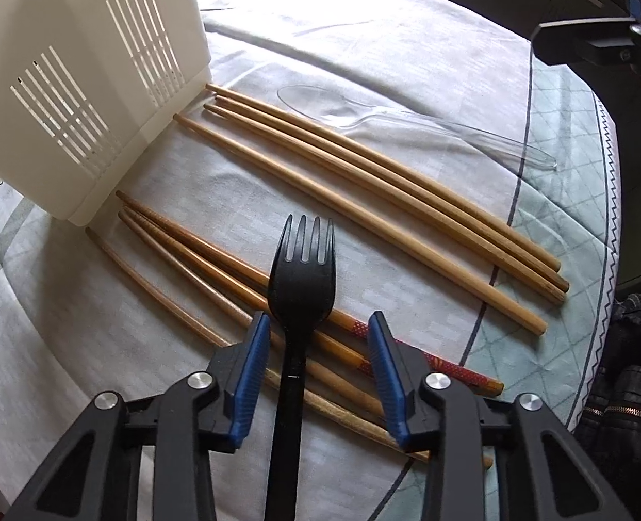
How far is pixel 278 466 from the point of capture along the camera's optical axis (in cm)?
10.7

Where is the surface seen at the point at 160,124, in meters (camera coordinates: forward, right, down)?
(0.159, -0.095, -0.080)

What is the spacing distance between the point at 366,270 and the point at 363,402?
0.059 m

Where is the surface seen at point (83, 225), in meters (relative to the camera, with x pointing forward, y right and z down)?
(0.144, -0.136, -0.018)

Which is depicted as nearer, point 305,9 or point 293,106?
point 293,106

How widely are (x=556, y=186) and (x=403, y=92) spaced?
0.120m

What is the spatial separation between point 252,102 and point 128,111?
7.3 cm

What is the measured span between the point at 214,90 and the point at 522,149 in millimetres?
205

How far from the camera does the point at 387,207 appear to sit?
0.153 metres

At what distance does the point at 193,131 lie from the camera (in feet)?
0.542

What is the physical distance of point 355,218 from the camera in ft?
0.490

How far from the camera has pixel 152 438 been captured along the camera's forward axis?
0.064m

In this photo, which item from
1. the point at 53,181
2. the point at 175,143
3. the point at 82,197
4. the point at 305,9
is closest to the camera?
the point at 53,181

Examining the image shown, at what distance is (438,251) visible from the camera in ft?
0.484

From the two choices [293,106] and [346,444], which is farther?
[293,106]

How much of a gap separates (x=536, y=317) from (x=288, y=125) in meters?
0.167

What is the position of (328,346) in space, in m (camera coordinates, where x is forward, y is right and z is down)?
(0.131, 0.003, 0.036)

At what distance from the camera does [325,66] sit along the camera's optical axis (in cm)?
18.3

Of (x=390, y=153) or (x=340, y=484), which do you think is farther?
(x=390, y=153)

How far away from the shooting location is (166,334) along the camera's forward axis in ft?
0.436

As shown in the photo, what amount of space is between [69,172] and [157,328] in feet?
0.294

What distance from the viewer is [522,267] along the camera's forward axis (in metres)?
0.140

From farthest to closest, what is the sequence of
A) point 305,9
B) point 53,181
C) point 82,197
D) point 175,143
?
point 305,9, point 175,143, point 82,197, point 53,181
